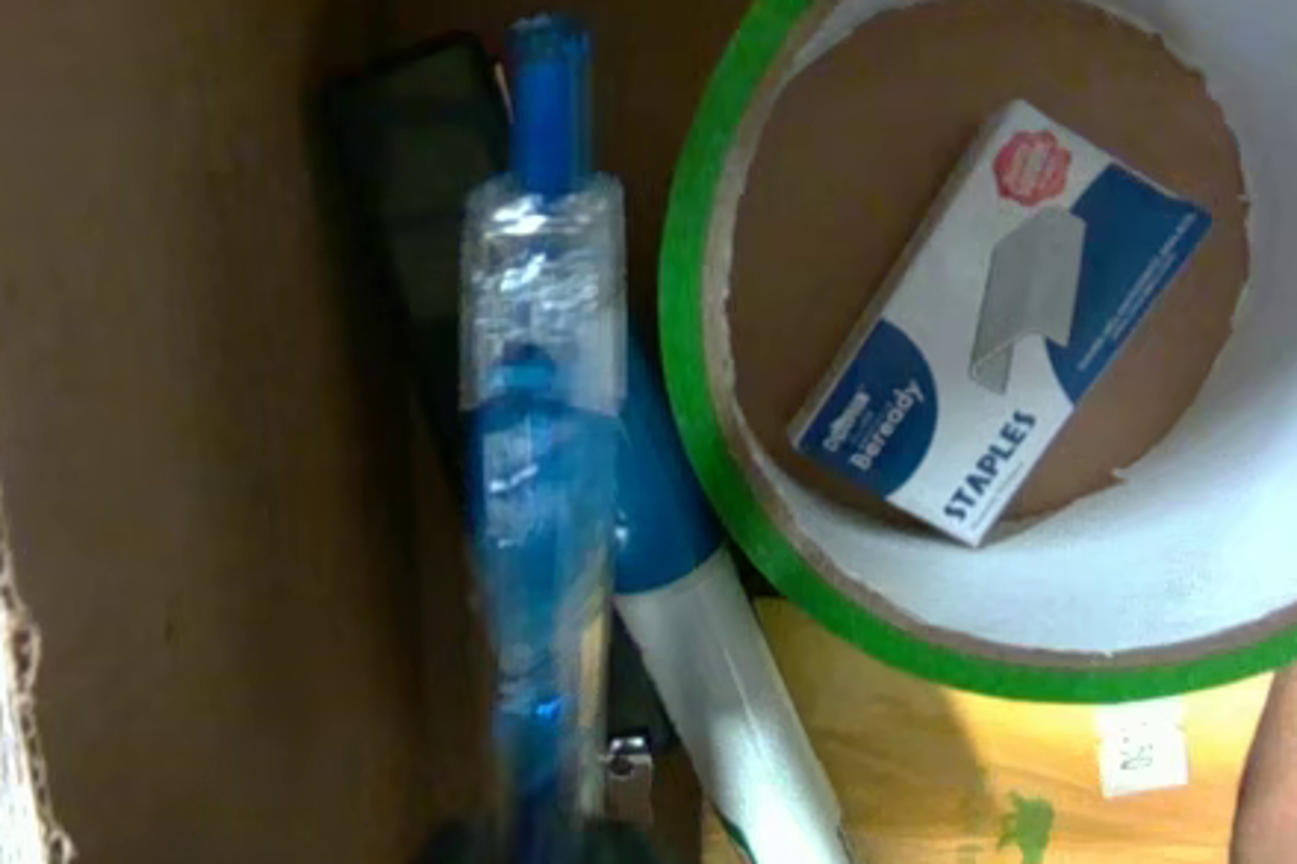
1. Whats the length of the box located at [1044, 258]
~5.1cm
